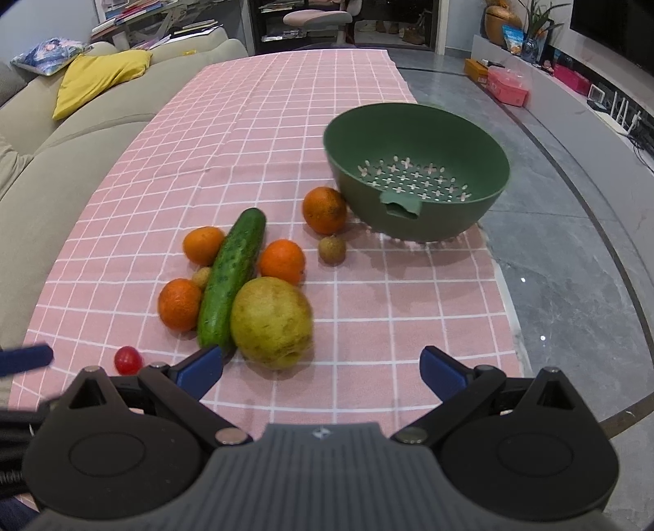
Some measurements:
1. Does the spot at [499, 72] appear closer to the camera than the green colander at pixel [416, 179] in this picture? (Y/N)
N
2. Does the cucumber at pixel [232, 273] appear closer to the camera than the spot at [515, 234] in this picture? (Y/N)
Y
3. Does the pink checked tabletop at pixel [367, 326] appear closer to the camera than the pear at pixel [272, 322] in this picture? (Y/N)
N
4. Does the spot at [105, 63] appear closer to the camera than the spot at [416, 317] in this picture? (Y/N)
N
5. Does the spot at [235, 35] appear closer to the camera than the spot at [337, 93] in this picture? (Y/N)
N
6. For this image, determine the depth of the spot at [377, 388]. Tell me briefly.
Around 21.9 cm.
